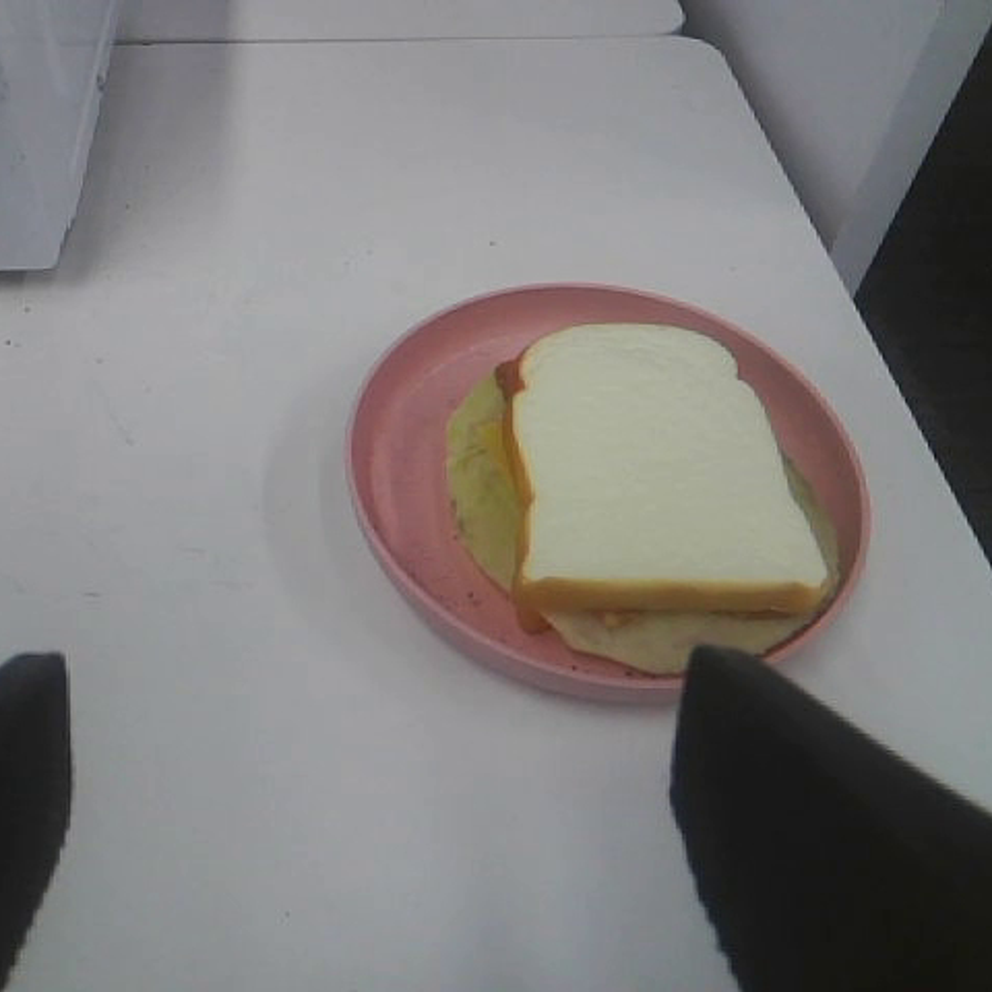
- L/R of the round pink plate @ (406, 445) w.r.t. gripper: right
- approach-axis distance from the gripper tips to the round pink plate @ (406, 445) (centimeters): 31.4
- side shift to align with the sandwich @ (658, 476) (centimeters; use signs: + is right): 11.0
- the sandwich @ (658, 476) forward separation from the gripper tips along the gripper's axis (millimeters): 249
